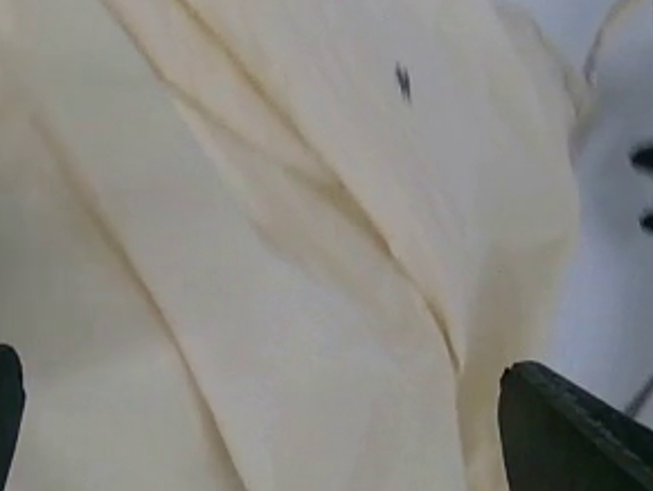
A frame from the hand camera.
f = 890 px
Roughly how much farther back than the surface at (88, 237) is the surface at (212, 347) in mm? No need to be exact. Format: JSON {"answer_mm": 58}
Estimate the depth separation of the surface at (532, 431) relative to the surface at (584, 435). (Unit: mm) No need to be exact. Format: JSON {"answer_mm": 22}
